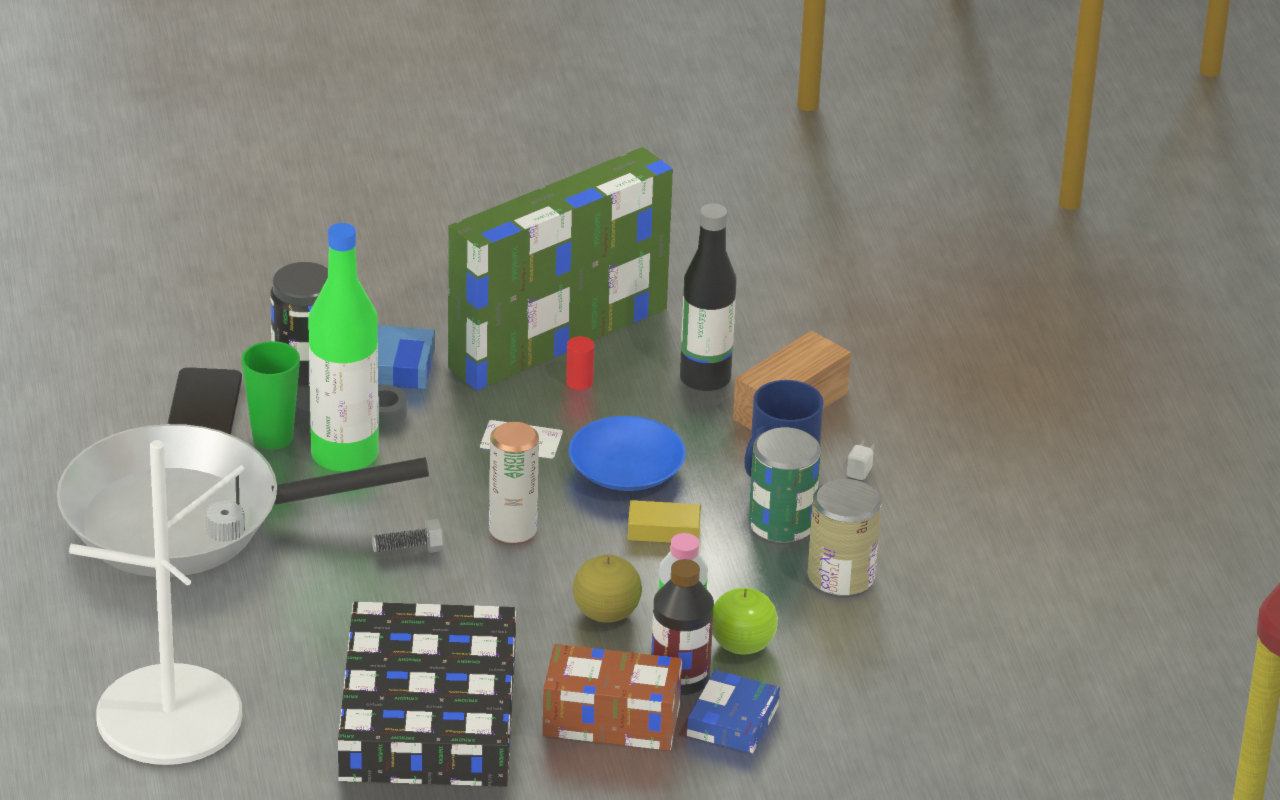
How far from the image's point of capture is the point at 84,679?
4391 millimetres

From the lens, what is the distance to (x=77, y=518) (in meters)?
4.584

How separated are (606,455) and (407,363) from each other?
267 mm

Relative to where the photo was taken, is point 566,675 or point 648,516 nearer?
point 566,675

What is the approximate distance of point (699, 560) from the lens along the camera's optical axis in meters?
4.432

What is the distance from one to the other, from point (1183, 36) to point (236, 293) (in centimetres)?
135.5

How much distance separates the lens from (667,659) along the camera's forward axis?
171.06 inches

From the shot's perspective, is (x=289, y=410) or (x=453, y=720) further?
(x=289, y=410)

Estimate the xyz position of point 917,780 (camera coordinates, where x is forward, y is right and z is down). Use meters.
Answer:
(4.305, 0.286, 0.392)

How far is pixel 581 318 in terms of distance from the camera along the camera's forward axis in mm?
4873

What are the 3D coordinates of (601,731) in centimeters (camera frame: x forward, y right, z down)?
(432.6, -4.0, 34.3)

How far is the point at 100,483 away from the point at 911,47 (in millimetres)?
1368

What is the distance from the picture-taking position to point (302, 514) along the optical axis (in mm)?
4627

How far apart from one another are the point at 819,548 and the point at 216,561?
25.72 inches

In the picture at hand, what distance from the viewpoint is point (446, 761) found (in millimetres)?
4257

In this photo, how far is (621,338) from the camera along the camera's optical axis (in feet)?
16.118

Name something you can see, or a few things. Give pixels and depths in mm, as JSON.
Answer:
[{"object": "gear", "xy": [225, 521], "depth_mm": 4263}, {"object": "bottle", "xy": [685, 624], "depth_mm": 4344}]

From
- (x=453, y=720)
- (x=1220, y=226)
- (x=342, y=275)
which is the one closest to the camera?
(x=453, y=720)
